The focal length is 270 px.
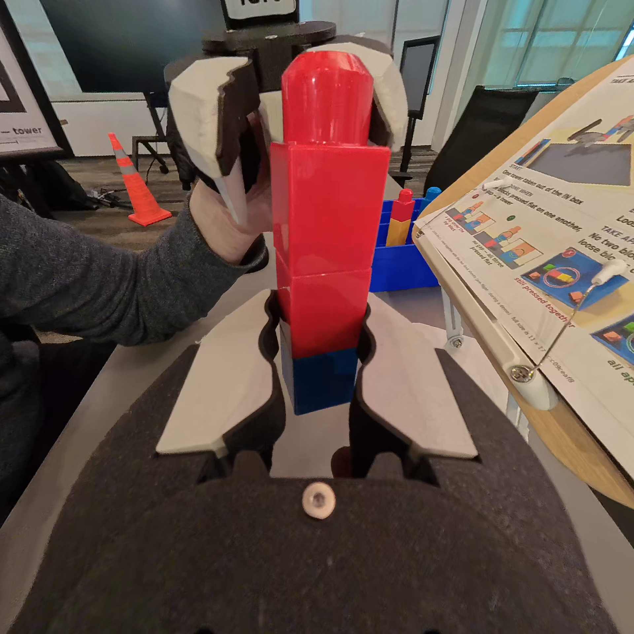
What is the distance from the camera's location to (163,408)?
7.0 cm

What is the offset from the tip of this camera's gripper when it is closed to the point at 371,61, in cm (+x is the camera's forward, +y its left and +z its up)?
(-4.6, -1.9, 8.2)

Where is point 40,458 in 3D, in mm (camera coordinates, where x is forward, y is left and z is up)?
(315, 328, -168)

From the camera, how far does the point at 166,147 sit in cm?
437.6

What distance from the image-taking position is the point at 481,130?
112.2 centimetres

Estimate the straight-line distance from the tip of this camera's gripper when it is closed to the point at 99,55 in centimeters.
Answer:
429.4

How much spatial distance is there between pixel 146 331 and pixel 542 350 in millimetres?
446

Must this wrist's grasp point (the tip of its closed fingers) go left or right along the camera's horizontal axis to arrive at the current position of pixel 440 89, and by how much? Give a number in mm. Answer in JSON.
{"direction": "right", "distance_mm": 1973}

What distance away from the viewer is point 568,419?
15.0 centimetres

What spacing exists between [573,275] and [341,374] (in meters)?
0.182

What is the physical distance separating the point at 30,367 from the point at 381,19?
5556 mm

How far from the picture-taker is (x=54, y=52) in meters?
3.597

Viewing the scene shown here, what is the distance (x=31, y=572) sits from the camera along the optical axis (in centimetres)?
22.6

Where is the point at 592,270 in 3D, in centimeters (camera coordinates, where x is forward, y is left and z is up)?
(17.5, -18.1, 3.1)

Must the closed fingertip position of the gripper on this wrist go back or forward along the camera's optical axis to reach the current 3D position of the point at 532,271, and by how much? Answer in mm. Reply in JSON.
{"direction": "forward", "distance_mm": 58}

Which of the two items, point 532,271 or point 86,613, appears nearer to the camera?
point 86,613

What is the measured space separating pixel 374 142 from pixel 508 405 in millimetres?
257

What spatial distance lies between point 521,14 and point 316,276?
20.123 ft

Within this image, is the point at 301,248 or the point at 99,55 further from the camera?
the point at 99,55

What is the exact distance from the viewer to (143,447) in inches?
2.39

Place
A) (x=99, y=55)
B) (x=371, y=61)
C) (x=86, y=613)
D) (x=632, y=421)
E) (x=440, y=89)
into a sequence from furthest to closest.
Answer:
(x=440, y=89)
(x=99, y=55)
(x=632, y=421)
(x=371, y=61)
(x=86, y=613)

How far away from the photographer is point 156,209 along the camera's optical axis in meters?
2.581

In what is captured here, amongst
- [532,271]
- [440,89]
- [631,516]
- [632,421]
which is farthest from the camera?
[440,89]

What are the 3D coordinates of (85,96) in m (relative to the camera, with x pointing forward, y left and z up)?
(3.897, 3.398, 3.229)

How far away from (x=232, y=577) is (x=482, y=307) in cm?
21.9

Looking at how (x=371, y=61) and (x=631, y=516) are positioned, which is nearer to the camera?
(x=371, y=61)

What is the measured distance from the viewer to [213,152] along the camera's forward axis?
77 mm
